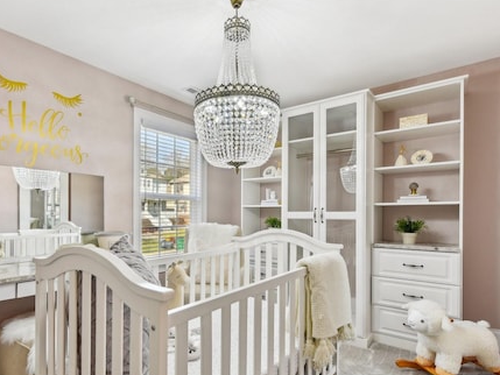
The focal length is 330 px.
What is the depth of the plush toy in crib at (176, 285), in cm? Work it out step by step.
Endpoints: (176, 261), (176, 307)
True span: about 24.4 cm
Span in the image = 307 - 261 = 46 px
Distance from the camera = focal length * true span / span in the image = 330 * 24.4 / 46 = 175.0 cm
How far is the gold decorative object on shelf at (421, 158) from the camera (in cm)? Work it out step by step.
Endpoints: (410, 157), (433, 156)
True span: about 19.3 cm
Span in the image = sqrt((433 - 410)^2 + (157 - 156)^2) = 23 px
Distance from the camera = focal length * true span / span in the image = 330 * 19.3 / 23 = 276.9 cm
